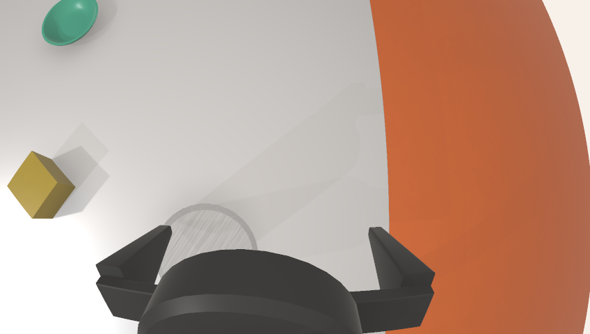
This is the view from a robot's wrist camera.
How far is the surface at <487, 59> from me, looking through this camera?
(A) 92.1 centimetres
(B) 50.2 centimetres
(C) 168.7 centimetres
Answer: C
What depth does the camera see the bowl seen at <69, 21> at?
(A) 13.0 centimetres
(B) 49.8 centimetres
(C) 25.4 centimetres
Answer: C
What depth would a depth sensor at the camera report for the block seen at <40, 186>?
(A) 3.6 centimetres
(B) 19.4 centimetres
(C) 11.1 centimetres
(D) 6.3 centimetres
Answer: B
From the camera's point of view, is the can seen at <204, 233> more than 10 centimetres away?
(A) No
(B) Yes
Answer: B
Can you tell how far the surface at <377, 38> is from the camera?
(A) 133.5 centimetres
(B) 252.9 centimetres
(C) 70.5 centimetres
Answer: A
